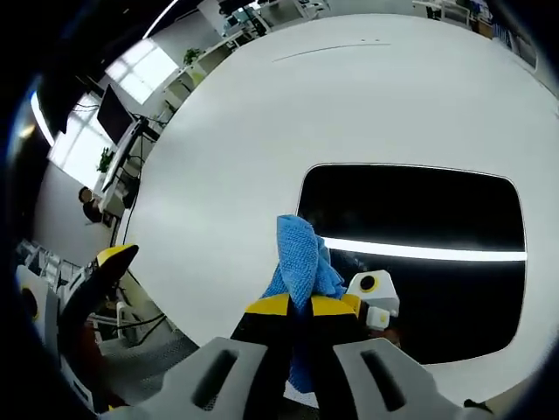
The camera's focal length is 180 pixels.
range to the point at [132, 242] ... 31.5 cm
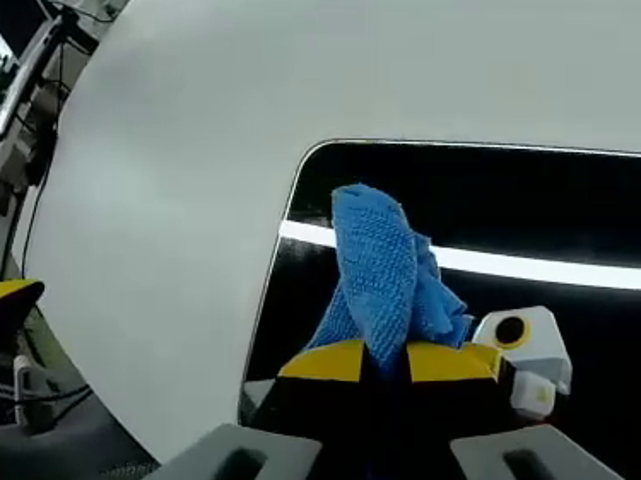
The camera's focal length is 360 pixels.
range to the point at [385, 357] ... 10.0 cm
